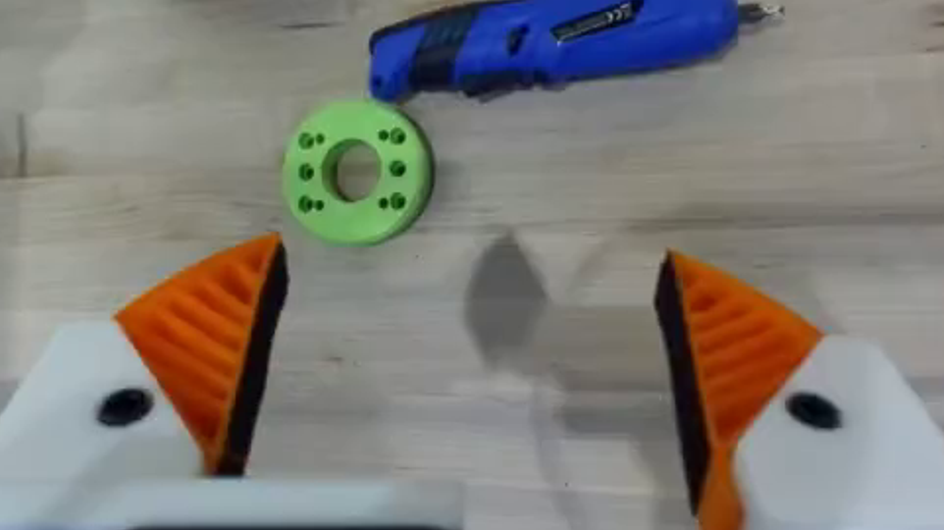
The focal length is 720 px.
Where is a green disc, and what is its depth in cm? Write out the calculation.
Position in the image: (364, 222)
Edges: (283, 172), (430, 172)
Apparent size = 430 - 283 = 147 px
Actual size ≈ 9.1 cm
Depth = focal length × actual size / apparent size = 720 × 9.1 / 147 = 44.6 cm
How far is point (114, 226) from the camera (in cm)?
47.9
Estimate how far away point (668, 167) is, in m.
0.406
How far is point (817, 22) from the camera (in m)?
0.396
